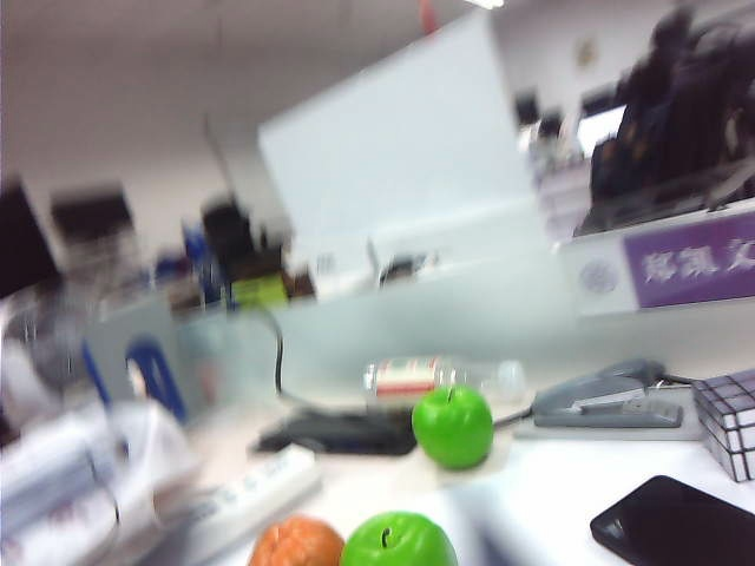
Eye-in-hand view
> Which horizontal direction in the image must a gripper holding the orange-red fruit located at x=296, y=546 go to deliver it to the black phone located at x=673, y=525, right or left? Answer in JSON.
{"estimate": "right"}
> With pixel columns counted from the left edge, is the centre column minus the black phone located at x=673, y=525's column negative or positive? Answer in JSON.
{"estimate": "negative"}
